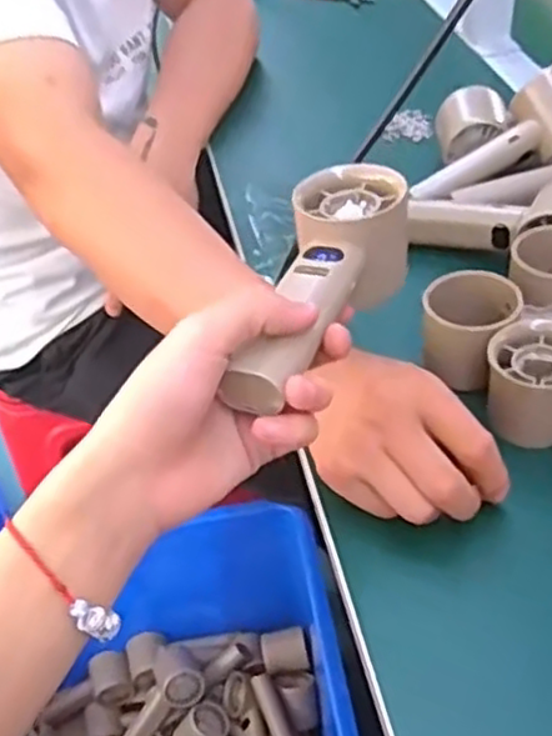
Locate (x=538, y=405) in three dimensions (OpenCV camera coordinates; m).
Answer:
(0.151, 0.022, 0.454)

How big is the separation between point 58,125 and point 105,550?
311mm

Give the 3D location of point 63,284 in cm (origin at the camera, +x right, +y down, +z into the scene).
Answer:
(-21.5, -8.2, 81.6)

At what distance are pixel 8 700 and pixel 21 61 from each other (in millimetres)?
395

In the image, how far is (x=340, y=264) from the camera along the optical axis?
0.386 meters

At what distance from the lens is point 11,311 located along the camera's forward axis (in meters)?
0.832

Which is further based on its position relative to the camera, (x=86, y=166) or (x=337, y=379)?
(x=86, y=166)

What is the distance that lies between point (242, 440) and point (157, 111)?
0.470 metres

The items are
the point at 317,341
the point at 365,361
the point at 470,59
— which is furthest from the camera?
the point at 470,59

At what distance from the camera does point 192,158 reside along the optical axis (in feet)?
2.443

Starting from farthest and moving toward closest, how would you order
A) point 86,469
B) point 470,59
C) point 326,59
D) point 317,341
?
1. point 326,59
2. point 470,59
3. point 317,341
4. point 86,469

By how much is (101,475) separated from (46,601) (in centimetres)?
5.6

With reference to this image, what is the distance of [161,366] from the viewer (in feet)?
1.029

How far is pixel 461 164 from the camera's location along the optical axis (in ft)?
2.042

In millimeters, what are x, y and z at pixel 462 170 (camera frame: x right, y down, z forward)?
(140, -145, 617)

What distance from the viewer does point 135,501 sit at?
316mm

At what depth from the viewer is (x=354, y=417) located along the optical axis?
418 millimetres

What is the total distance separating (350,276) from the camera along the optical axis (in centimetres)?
39.1

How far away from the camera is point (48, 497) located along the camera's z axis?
311 millimetres

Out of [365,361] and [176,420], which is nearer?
[176,420]

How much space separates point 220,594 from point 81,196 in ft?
2.106

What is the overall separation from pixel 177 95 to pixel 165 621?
2.095 feet

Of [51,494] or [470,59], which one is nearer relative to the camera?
[51,494]
